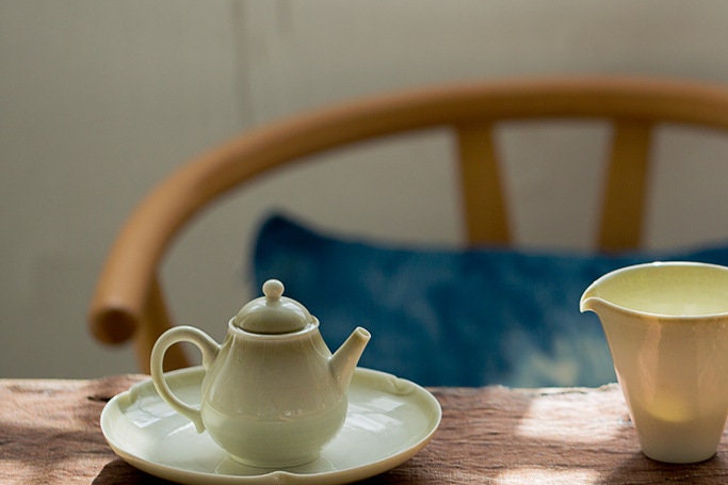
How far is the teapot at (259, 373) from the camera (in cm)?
108.1
